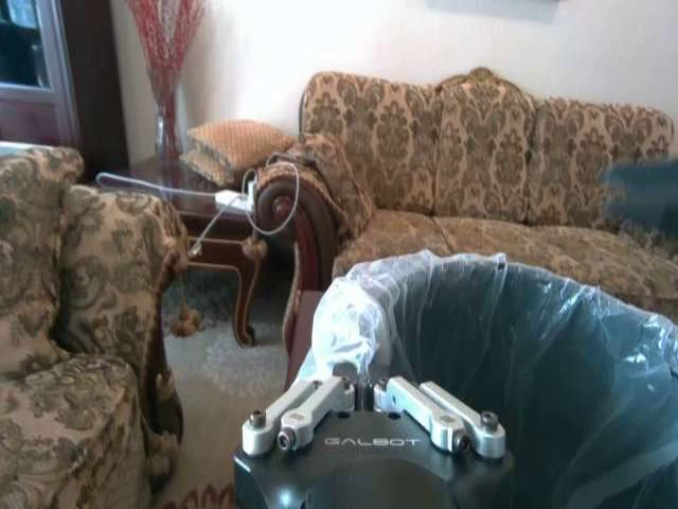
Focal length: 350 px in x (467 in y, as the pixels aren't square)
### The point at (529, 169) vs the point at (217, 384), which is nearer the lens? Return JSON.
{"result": "point at (217, 384)"}

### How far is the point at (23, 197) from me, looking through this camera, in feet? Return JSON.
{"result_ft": 2.5}

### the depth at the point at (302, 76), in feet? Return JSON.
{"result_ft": 7.0}

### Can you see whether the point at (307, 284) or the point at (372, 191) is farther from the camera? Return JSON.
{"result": "point at (372, 191)"}

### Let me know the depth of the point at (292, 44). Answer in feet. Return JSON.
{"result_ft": 6.8}

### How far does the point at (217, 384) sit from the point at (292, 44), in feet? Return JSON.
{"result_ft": 5.0}

